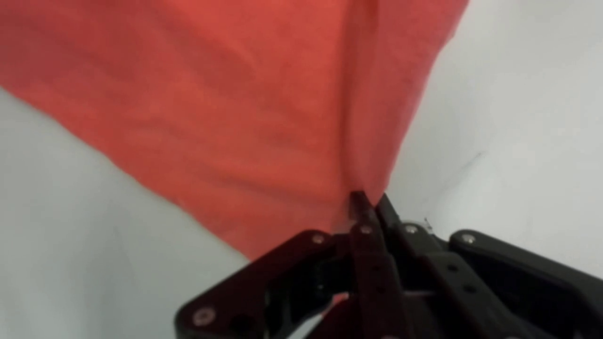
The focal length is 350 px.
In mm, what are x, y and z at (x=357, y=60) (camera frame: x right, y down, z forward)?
(25, -50, 157)

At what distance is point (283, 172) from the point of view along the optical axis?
0.174m

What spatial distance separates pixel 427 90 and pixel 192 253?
0.150 metres

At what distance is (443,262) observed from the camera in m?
0.100

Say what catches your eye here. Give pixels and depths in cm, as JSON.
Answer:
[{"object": "sweatshirt", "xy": [212, 108], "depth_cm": 16.9}]

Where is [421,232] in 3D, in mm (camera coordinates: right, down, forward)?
(43, 23, 126)

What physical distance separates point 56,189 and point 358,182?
0.154m

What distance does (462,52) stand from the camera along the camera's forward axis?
0.521ft

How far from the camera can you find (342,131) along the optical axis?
0.544ft

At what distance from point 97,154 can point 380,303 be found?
15.6cm

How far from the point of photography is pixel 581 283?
9.7 centimetres

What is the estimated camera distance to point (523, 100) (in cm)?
16.6

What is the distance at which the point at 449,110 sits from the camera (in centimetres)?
16.8

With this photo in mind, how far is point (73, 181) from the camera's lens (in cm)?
17.7

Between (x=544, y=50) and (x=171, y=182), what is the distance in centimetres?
18.9
